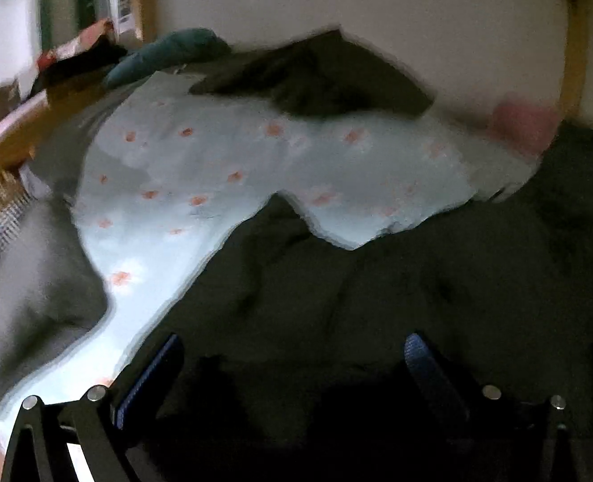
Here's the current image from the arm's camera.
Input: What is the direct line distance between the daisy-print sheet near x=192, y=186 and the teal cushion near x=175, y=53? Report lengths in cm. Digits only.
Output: 57.4
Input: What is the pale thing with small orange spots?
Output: It is a sheet with a flower print.
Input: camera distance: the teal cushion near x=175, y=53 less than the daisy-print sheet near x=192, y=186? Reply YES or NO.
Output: NO
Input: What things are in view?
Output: Floral sheet, dark cloths, grey pillow, teal bundle, pink item, gripper fingers, wall
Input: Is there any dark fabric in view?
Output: Yes, there is.
